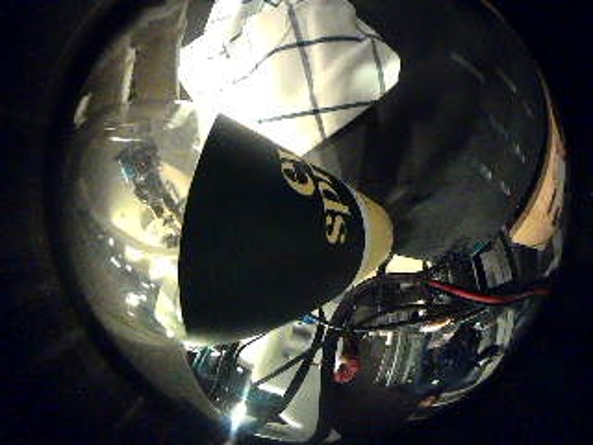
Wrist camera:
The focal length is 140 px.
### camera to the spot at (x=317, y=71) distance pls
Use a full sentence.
The z-distance from the camera to the spot at (x=317, y=71) is 8.5 centimetres.

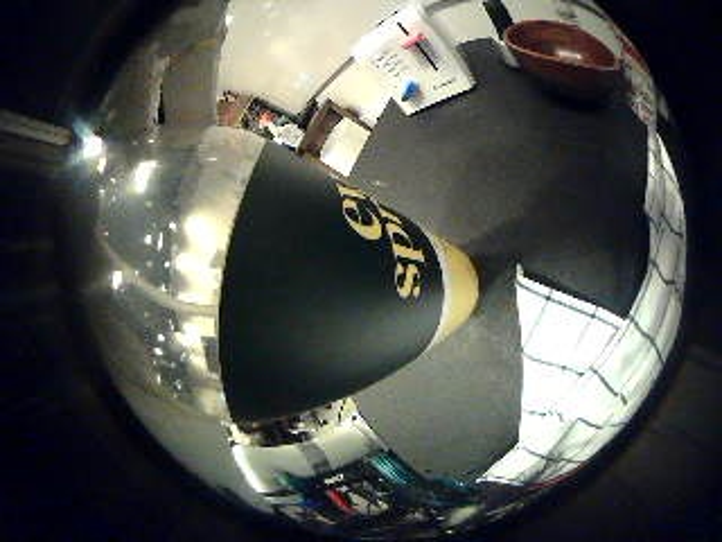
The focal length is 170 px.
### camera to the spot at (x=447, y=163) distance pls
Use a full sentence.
The z-distance from the camera to the spot at (x=447, y=163) is 23.2 centimetres.

